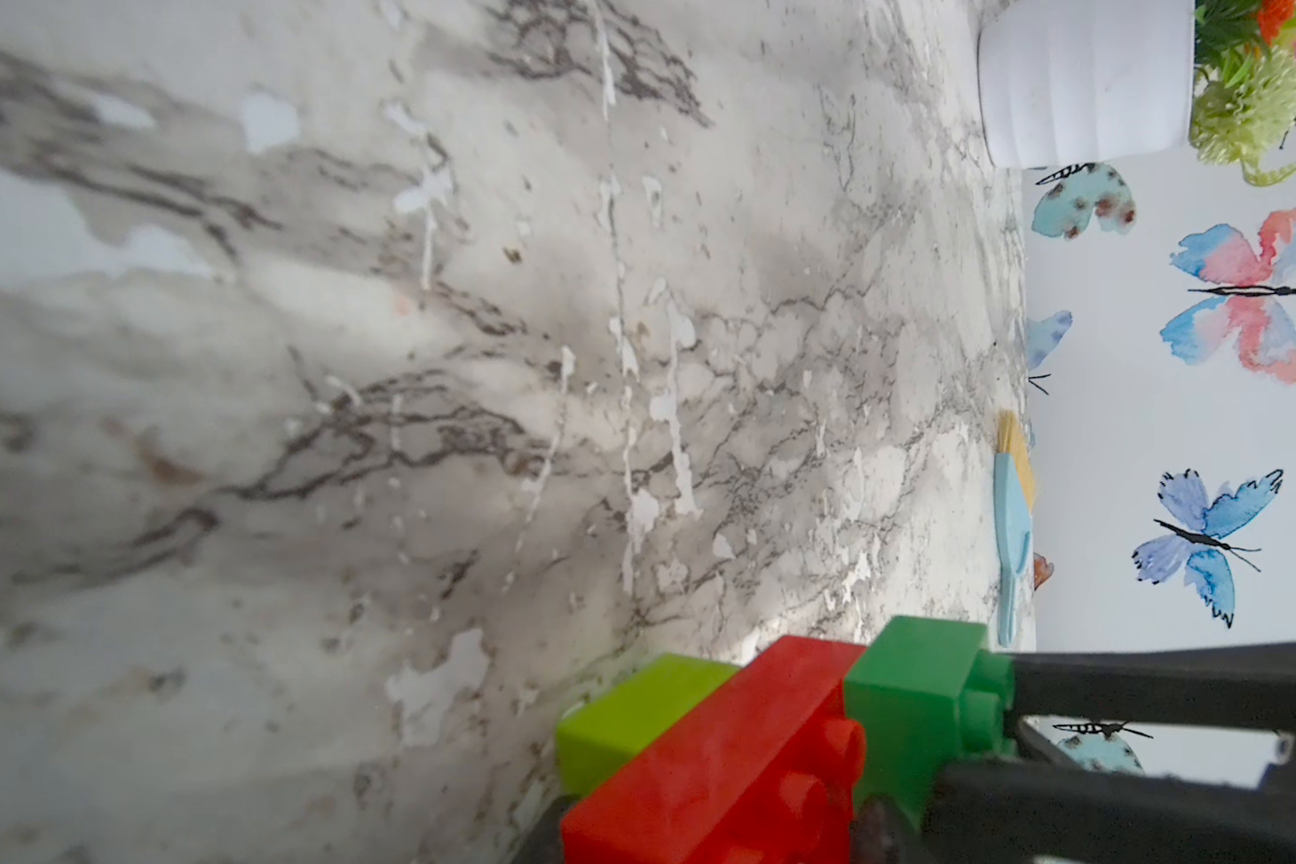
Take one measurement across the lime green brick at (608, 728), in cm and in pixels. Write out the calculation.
Real span ≈ 2.8 cm
Opposite edges: (558, 771), (694, 658)
Span in the image = √((694 - 558)² + (771 - 658)²) = 177 px
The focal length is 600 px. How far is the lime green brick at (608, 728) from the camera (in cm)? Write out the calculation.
Depth = focal length · real span / span in the image = 600 · 2.8 / 177 = 9.5 cm
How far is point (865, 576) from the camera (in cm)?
20.6
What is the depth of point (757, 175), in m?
0.150
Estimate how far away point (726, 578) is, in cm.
13.6
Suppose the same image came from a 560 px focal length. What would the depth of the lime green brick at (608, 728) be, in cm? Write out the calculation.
Depth = focal length · real span / span in the image = 560 · 2.8 / 177 = 8.9 cm
